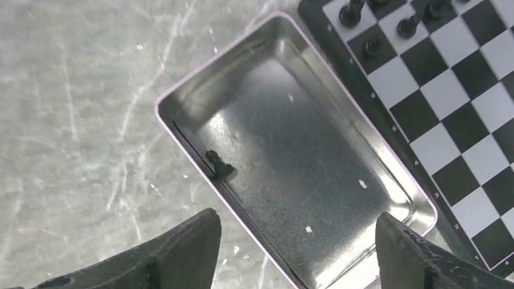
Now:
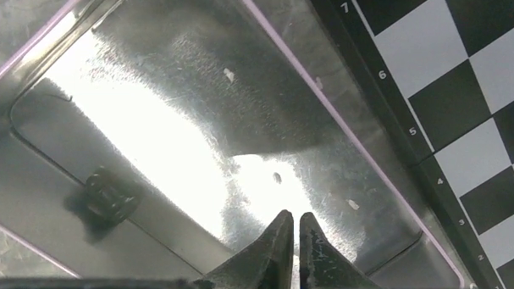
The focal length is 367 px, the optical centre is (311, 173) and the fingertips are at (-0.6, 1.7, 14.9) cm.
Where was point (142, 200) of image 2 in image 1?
[230, 172]
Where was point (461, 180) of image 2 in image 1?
[431, 163]
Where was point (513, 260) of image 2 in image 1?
[482, 231]
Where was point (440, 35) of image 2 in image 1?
[402, 75]
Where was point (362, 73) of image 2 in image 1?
[360, 95]
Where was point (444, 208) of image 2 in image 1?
[422, 184]
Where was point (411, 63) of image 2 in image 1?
[388, 90]
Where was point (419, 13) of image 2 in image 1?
[389, 65]
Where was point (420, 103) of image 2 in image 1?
[396, 112]
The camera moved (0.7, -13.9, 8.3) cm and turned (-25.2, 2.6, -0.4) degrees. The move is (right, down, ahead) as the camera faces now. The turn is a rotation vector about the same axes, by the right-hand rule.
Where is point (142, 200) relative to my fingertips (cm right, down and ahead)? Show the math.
Same point in image 1: (230, 172)
Lens distortion: small
Without the rotation = (230, 172) rotated by (25.2, -2.6, 0.4) degrees = (203, -3)
Shift in y = -3 - 200 = -203 px
Pixels from centre = -3 - 173 = -176 px
Depth = (focal length × move down - pixels from centre × move ahead) / shift = (367 × (-13.9) - (-176) × 8.3) / (-203) = (-5101.3 - (-1460.8)) / (-203) = -3640.5 / (-203) = 17.9 cm
Right of the camera = (x - centre x) × depth / focal length = (142 - 311) × 17.9 / 367 = -8.2 cm
Down from the camera = (y - centre y) × depth / focal length = (200 - 173) × 17.9 / 367 = 1.3 cm
Offset = (right, down, depth) - fingertips = (-8.2, 1.3, 17.9) - (-0.6, 1.7, 14.9) = (-7.6, -0.4, 3.0) cm
Between the fingers? no
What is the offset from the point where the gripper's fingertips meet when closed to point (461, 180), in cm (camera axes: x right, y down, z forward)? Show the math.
Same point in image 1: (431, 163)
Lens distortion: small
Without the rotation = (431, 163) rotated by (25.2, -2.6, 0.4) degrees = (426, -10)
Shift in y = -10 - 180 = -190 px
Pixels from centre = -10 - 173 = -183 px
Depth = (focal length × move down - pixels from centre × move ahead) / shift = (367 × (-13.9) - (-183) × 8.3) / (-190) = (-5101.3 - (-1518.9)) / (-190) = -3582.4 / (-190) = 18.9 cm
Right of the camera = (x - centre x) × depth / focal length = (461 - 311) × 18.9 / 367 = 7.7 cm
Down from the camera = (y - centre y) × depth / focal length = (180 - 173) × 18.9 / 367 = 0.4 cm
Offset = (right, down, depth) - fingertips = (7.7, 0.4, 18.9) - (-0.6, 1.7, 14.9) = (8.3, -1.3, 4.0) cm
Between the fingers? no
